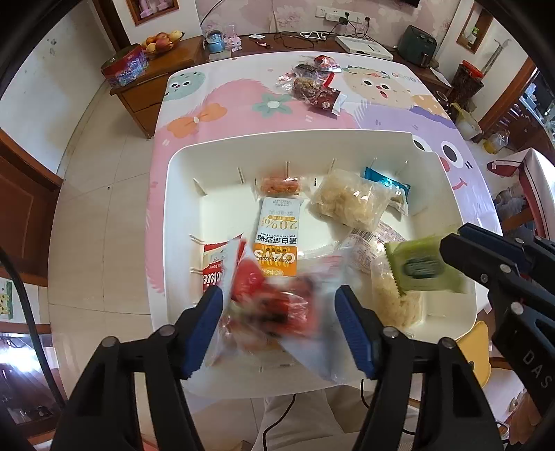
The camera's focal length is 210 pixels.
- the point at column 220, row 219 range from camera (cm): 26.3
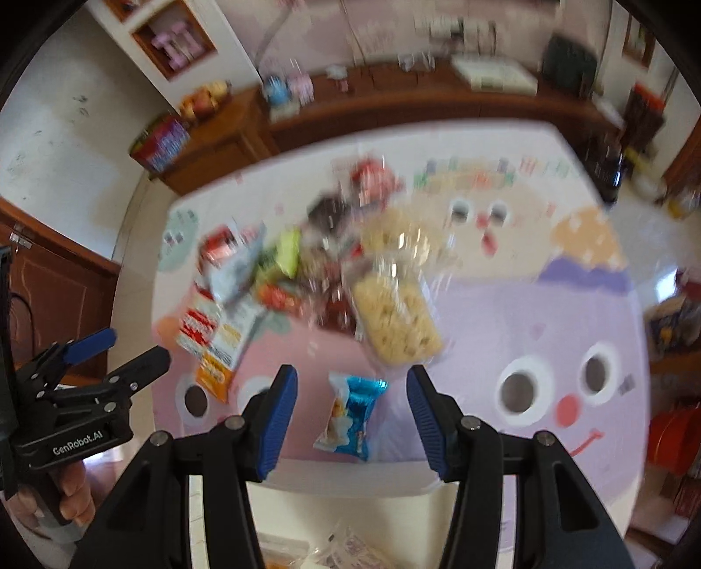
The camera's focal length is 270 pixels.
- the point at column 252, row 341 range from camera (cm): 27.5
